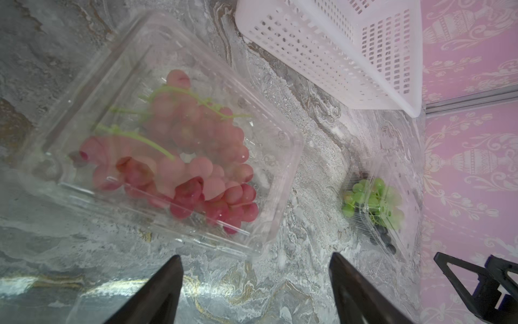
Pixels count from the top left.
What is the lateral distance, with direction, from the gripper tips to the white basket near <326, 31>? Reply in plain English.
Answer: 0.063 meters to the right to line up with the white basket.
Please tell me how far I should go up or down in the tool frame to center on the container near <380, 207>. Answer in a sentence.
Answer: For the arm to point straight at the container near <380, 207>, its up/down shift in the gripper's own frame is 0.108 meters down.
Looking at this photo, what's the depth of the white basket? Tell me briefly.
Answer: 0.164 meters or so.
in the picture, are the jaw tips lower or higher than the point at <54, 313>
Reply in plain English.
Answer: In the picture, the jaw tips appear higher than the point at <54, 313>.
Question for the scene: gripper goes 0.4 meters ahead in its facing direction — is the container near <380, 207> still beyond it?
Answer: No.
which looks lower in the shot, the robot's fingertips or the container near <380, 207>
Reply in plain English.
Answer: In the shot, the robot's fingertips appear lower than the container near <380, 207>.
